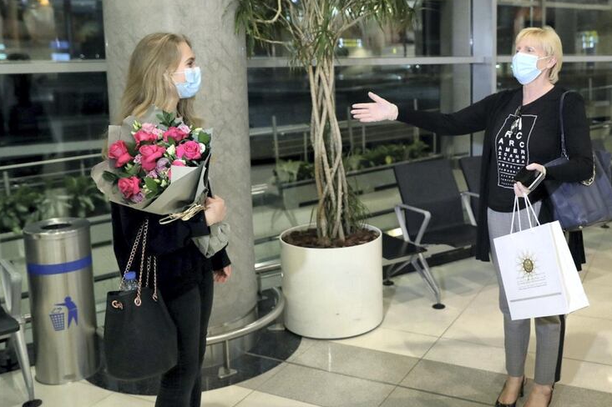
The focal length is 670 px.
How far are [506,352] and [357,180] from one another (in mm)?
3414

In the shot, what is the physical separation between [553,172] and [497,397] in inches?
51.0

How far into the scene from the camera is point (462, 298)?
4996 mm

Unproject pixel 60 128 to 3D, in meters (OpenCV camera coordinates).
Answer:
(-1.85, -0.56, 5.01)

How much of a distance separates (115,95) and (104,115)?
54.3 inches

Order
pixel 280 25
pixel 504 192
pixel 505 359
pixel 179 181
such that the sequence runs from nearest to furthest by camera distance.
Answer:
1. pixel 179 181
2. pixel 504 192
3. pixel 505 359
4. pixel 280 25

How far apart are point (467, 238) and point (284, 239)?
1.46 m

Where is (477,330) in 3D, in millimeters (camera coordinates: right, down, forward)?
(1116, 830, 4348)

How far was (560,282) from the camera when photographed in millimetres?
2688

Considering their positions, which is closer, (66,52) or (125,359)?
(125,359)

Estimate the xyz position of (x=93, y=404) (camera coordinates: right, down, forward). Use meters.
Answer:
(-1.12, 1.06, 3.51)

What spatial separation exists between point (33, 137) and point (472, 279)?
142 inches

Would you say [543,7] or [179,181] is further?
[543,7]

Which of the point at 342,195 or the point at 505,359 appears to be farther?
the point at 342,195

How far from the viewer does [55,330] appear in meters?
3.76

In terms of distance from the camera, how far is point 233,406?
342 centimetres

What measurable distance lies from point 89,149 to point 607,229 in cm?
526

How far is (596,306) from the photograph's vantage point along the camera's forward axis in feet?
15.5

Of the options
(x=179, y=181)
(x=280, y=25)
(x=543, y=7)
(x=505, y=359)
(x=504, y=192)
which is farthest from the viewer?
(x=543, y=7)

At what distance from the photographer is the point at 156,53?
2299mm

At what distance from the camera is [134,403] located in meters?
3.49

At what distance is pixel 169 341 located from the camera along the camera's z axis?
7.18 ft

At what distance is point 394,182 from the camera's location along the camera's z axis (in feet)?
22.0
